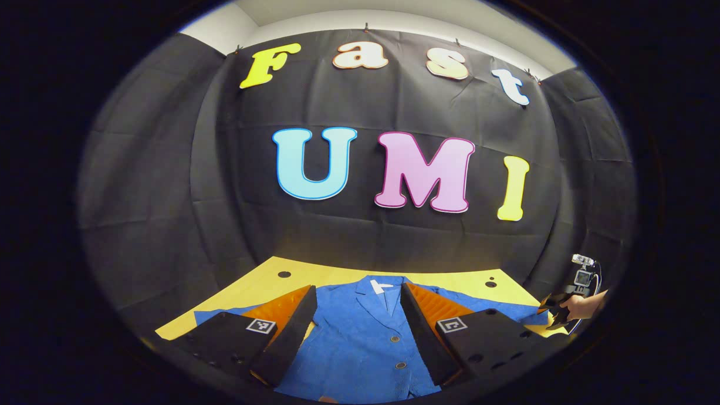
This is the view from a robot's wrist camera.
> Tell me the distance from the viewpoint to the blue garment at column 363, row 336. Give it in centimeters. Answer in a sentence.
In this image, the depth of the blue garment at column 363, row 336 is roughly 33.8 cm.
> Tell me the distance from the viewpoint to point column 229, row 152. Give it in centimeters. Answer in a sentence.
In this image, the depth of point column 229, row 152 is roughly 68.9 cm.
> Tell me the distance from the viewpoint to the yellow bench at column 257, row 286. Give it in centimeters. Answer in a sentence.
In this image, the depth of the yellow bench at column 257, row 286 is roughly 54.2 cm.
> Tell me the distance from the viewpoint to point column 231, row 118. Give it in centimeters. Answer in a sentence.
In this image, the depth of point column 231, row 118 is roughly 66.3 cm.
